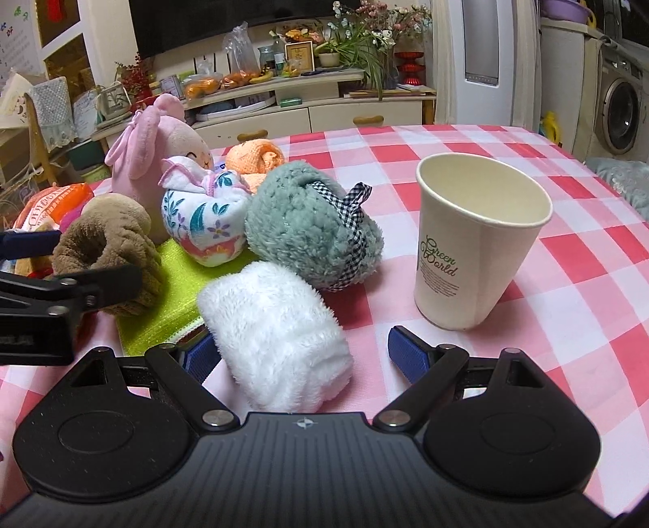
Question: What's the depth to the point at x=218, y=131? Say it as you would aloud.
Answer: One thousand two hundred twenty millimetres.

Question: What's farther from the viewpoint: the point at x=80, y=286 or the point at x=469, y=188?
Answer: The point at x=469, y=188.

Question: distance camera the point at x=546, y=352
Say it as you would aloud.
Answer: One hundred twenty-seven millimetres.

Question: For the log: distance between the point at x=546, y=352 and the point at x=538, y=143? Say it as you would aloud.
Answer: Four hundred two millimetres.

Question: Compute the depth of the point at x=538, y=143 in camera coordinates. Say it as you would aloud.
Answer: Three hundred fifty-four millimetres.

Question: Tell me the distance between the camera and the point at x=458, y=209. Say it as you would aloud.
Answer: One hundred ten millimetres.

